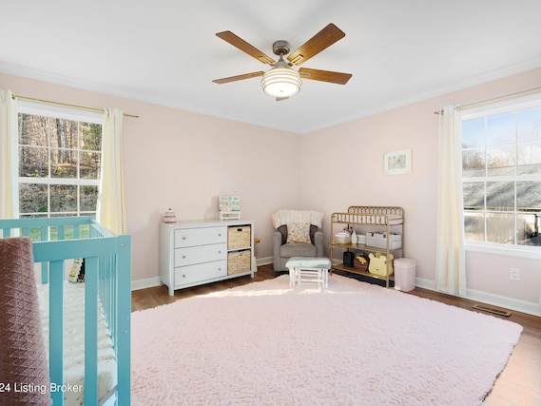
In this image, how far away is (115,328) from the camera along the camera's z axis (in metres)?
1.11

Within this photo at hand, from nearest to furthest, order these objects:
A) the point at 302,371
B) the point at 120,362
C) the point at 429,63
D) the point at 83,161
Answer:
the point at 120,362, the point at 302,371, the point at 429,63, the point at 83,161

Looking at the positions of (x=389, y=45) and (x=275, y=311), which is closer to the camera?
(x=389, y=45)

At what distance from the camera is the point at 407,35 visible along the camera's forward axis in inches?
82.6

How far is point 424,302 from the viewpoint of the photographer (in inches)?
111

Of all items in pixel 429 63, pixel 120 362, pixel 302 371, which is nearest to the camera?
pixel 120 362

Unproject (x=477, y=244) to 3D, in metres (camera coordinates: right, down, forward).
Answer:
(2.36, 0.48, 2.99)

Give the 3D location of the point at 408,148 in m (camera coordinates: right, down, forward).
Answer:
(1.82, -0.72, 3.50)

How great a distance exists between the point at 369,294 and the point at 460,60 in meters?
2.56

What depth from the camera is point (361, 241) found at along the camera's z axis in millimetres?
3868

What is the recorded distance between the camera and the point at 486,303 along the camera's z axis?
9.29ft

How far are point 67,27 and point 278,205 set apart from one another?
3.51 meters

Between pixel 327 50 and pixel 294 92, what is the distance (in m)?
0.51

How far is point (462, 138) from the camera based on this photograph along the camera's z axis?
3141 mm

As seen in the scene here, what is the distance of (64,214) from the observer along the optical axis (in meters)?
3.13

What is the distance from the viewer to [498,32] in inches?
80.3

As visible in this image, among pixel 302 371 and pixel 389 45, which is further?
pixel 389 45

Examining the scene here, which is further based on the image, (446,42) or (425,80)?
(425,80)

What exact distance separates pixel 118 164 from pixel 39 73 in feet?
3.65

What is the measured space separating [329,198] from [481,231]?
217cm

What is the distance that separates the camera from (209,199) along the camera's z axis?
13.3 ft

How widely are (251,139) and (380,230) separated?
2483 mm

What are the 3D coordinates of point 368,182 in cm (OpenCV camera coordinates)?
(147, -31, 400)
